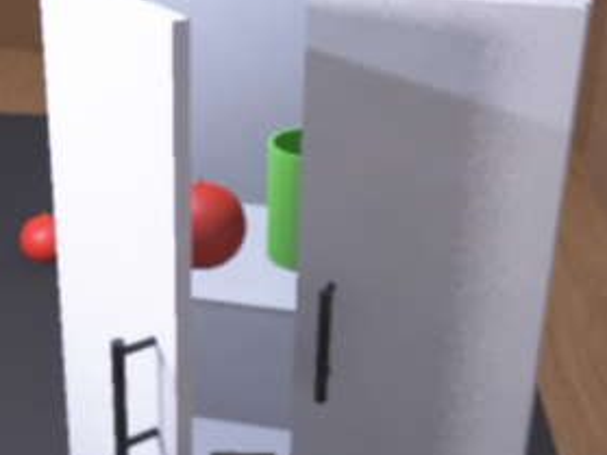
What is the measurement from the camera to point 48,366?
1237mm

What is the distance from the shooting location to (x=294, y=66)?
93.6cm

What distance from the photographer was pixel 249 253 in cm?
91.3

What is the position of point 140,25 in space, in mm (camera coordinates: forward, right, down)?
(612, -106, -132)

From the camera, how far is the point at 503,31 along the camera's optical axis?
0.675 meters

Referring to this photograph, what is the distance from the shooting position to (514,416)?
2.665 feet

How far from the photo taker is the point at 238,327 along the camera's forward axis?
1081mm

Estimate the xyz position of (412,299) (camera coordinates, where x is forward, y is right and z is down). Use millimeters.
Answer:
(782, 89, 57)

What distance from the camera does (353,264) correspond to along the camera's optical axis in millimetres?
778

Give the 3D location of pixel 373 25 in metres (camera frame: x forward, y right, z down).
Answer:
(0.690, 0.052, -0.149)

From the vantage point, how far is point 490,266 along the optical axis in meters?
0.757

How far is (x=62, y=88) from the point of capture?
74.0cm
